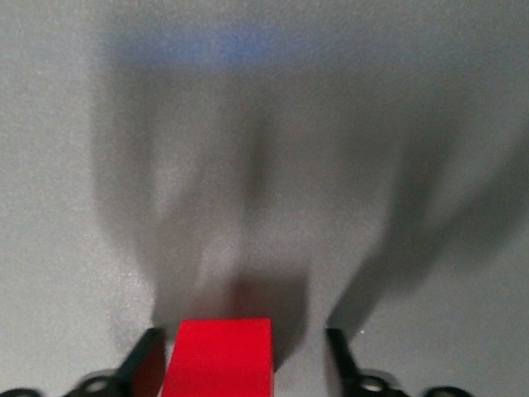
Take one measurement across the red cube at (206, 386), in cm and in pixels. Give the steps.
True span ~ 3.5 cm
Edge pixels: (162, 387), (273, 385)
Span in pixels = sqrt((273 - 162)**2 + (387 - 385)**2) = 111 px
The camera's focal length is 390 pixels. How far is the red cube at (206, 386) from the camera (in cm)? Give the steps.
Depth = focal length * true span / span in pixels = 390 * 3.5 / 111 = 12.3 cm
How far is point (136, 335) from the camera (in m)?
0.153
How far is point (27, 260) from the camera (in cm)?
13.6
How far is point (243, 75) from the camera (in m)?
0.104
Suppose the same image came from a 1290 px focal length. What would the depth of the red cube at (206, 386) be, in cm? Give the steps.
Depth = focal length * true span / span in pixels = 1290 * 3.5 / 111 = 40.7 cm
